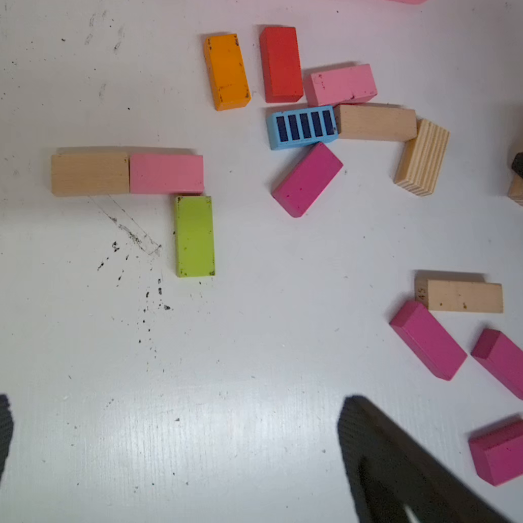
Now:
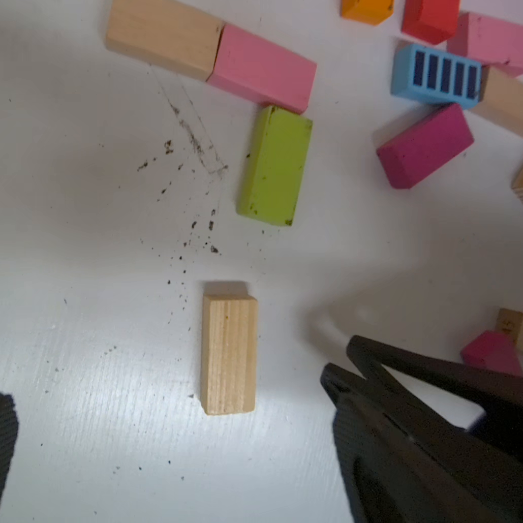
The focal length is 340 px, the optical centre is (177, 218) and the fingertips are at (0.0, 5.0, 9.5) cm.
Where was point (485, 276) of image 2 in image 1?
[392, 257]
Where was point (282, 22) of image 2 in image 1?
[173, 131]
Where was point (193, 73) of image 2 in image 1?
[118, 192]
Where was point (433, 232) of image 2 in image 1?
[336, 238]
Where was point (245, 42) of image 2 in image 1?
[147, 161]
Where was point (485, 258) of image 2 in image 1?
[388, 243]
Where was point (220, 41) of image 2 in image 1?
[129, 166]
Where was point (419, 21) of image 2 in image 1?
[273, 94]
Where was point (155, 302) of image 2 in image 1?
[133, 358]
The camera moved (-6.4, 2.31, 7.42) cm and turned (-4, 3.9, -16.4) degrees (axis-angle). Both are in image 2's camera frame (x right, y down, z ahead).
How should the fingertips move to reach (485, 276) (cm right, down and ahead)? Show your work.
Same point in image 1: (392, 257)
Lens distortion: small
Without the rotation = (392, 257) rotated by (4, -3.9, 16.4) degrees = (344, 285)
Parallax in x = 344 - 485 = -141 px
Pixels from centre = 344 - 177 = 167 px
Depth = (focal length * move right - pixels from centre * move ahead) / parallax = (340 * (-6.4) - 167 * 7.42) / (-141) = (-2176 - 1239.14) / (-141) = -3415.14 / (-141) = 24.2 cm
Right of the camera ~ 22.0 cm
Down from the camera ~ 3.9 cm
From the fingertips = (right, down, depth) - fingertips = (22.0, 3.9, 24.2) - (0.0, 5.0, 9.5) = (22.0, -1.1, 14.7) cm
Is that point where the fingertips would close? no
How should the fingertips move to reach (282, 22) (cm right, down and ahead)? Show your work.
Same point in image 1: (173, 131)
Lens distortion: small
Without the rotation = (173, 131) rotated by (4, -3.9, 16.4) degrees = (179, 105)
Parallax in x = 179 - 282 = -103 px
Pixels from centre = 179 - 177 = 2 px
Depth = (focal length * move right - pixels from centre * move ahead) / parallax = (340 * (-6.4) - 2 * 7.42) / (-103) = (-2176 - 14.84) / (-103) = -2190.84 / (-103) = 21.3 cm
Right of the camera ~ 6.6 cm
Down from the camera ~ -11.5 cm
From the fingertips = (right, down, depth) - fingertips = (6.6, -11.5, 21.3) - (0.0, 5.0, 9.5) = (6.6, -16.5, 11.8) cm
Is that point where the fingertips would close? no
